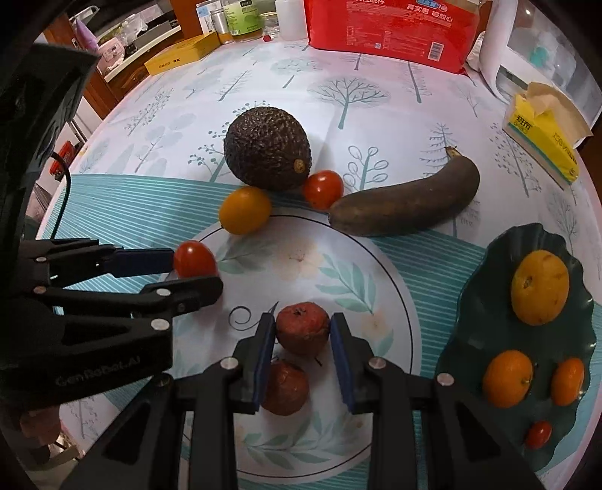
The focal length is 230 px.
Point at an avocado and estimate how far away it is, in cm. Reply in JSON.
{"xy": [266, 145], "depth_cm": 12.5}
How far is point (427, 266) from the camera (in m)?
0.143
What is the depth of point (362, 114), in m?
0.198
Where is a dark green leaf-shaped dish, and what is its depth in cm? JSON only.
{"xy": [488, 327], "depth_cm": 11.6}
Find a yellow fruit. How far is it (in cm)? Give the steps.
Pixel: (245, 210)
Opposite edges: (220, 222), (269, 198)
Span in the image = sqrt((269 - 220)^2 + (222 - 198)^2) = 55 px
True span: about 3.6 cm
Depth = focal length * true span / span in the image = 230 * 3.6 / 55 = 15.1 cm
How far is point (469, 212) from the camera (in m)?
0.153
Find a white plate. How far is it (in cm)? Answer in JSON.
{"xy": [295, 259], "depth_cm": 15.4}
